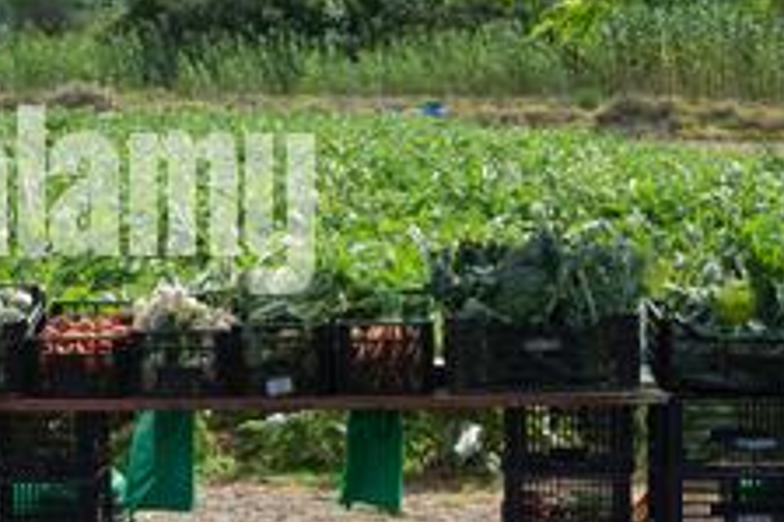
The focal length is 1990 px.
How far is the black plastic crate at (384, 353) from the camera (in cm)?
650.8
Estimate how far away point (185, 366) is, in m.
6.566
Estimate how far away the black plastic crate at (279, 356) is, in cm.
653.1
